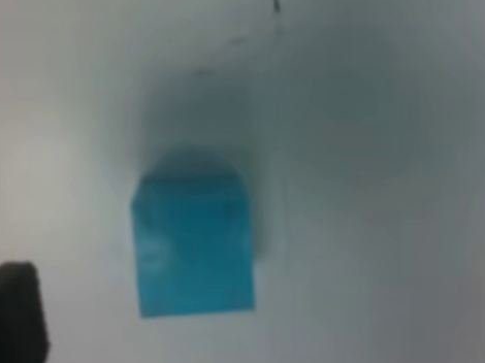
[request] How far must the arm move sideways so the gripper is aligned with the blue cube?
[reply] Left: 1.6 cm
[request] If the hand keeps moving straight where it points, how far until the fingertips are level with the blue cube?
a: 16.4 cm
b: 8.3 cm
[reply] b: 8.3 cm
